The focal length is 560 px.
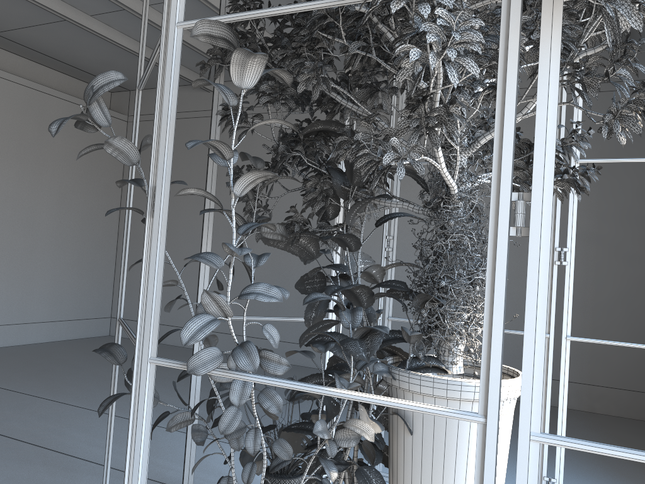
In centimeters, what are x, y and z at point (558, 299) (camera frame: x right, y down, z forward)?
(282, 68, 669)

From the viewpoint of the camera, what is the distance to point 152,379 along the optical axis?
1824 mm

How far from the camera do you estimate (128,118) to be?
9876 mm

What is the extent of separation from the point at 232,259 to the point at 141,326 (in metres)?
0.53

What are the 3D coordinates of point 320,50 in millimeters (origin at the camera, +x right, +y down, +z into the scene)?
(-6, -763, 2221)

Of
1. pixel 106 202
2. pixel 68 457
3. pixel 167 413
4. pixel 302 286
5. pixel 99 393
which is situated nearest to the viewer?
pixel 167 413

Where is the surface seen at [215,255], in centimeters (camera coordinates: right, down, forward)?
(-32, 4, 165)

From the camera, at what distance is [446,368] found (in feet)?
7.52

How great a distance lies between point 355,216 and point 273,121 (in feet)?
3.39

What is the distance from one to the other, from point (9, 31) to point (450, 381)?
7.92 meters

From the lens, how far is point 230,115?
8.64 feet

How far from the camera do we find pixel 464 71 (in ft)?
5.38

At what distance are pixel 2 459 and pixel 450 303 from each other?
3.39 meters

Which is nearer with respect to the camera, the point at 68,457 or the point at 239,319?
the point at 239,319

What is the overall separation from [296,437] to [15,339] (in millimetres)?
7172

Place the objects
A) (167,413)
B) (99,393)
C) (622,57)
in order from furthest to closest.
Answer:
(99,393), (167,413), (622,57)

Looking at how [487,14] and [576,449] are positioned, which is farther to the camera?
[487,14]

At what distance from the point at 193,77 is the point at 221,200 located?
76.2 inches

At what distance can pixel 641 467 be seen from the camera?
4.60m

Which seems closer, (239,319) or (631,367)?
(239,319)

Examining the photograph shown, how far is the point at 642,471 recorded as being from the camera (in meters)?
4.52

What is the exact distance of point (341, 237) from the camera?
2.49 metres

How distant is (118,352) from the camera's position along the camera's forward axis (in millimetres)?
2286
